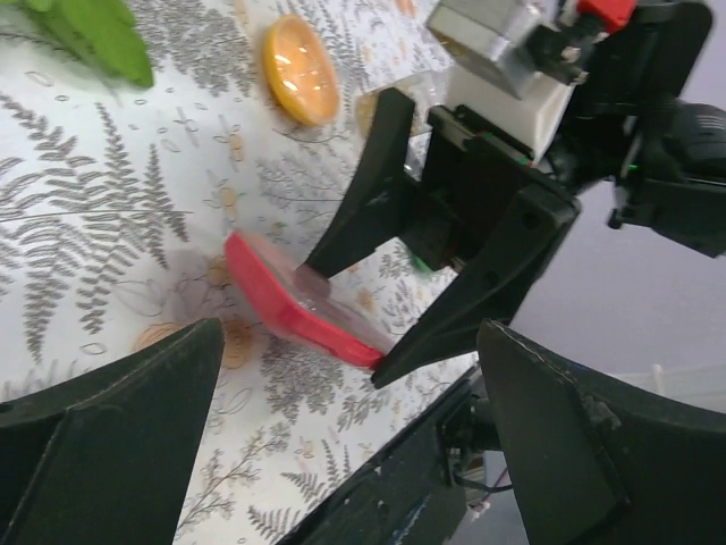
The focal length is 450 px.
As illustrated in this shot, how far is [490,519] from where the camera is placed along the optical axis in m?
0.570

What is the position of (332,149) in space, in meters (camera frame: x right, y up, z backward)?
(-0.017, 0.102, -0.357)

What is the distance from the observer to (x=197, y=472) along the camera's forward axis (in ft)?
0.687

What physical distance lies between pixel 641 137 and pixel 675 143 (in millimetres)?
24

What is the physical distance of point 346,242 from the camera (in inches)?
10.38

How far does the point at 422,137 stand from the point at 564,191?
0.257 meters

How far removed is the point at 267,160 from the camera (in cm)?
28.5

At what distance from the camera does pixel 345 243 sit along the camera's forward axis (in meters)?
0.264

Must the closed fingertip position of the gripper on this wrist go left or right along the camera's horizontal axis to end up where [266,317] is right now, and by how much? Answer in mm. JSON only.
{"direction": "left", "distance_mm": 35}

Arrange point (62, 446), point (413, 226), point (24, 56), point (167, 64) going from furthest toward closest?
point (413, 226)
point (167, 64)
point (24, 56)
point (62, 446)

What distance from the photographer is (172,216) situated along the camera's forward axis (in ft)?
0.714

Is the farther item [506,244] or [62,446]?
[506,244]

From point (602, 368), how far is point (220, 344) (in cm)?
74.5

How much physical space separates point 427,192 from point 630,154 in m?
0.118

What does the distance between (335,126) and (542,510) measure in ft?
1.061

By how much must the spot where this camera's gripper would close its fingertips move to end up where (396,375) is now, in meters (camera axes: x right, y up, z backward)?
(0.023, -0.033, -0.081)

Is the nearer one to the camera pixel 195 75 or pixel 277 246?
pixel 195 75

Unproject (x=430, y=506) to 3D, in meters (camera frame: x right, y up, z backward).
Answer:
(0.073, -0.219, -0.421)

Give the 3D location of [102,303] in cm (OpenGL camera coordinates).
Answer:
(-10.4, -1.1, -18.2)

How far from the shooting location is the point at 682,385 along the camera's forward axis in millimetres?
399

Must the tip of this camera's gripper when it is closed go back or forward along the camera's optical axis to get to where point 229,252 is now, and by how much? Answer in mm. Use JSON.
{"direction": "forward", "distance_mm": 49}

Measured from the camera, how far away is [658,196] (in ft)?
0.784

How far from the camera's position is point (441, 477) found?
0.454 m

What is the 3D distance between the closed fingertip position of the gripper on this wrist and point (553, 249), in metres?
0.100

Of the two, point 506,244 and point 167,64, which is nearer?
point 506,244

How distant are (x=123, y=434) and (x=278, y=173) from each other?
0.229 m

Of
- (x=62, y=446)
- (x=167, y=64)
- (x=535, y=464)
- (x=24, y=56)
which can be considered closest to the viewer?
(x=62, y=446)
